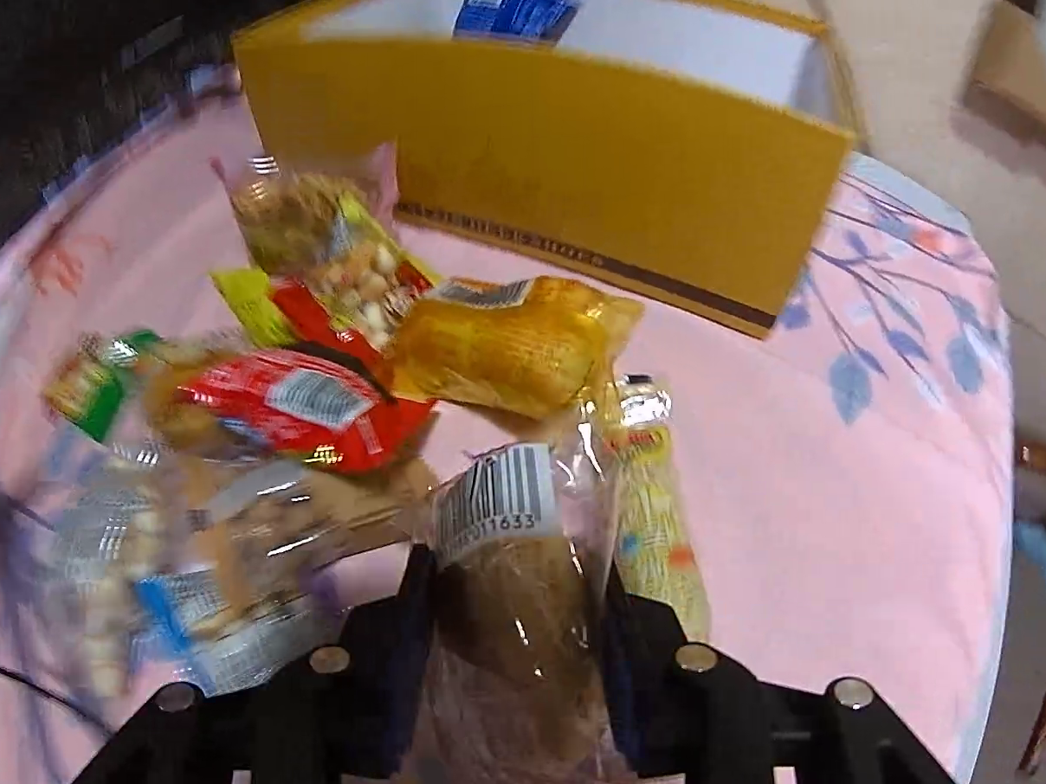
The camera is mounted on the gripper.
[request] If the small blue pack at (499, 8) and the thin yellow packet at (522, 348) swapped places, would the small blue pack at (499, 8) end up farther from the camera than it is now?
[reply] no
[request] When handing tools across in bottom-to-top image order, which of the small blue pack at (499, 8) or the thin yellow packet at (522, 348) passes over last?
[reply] the small blue pack
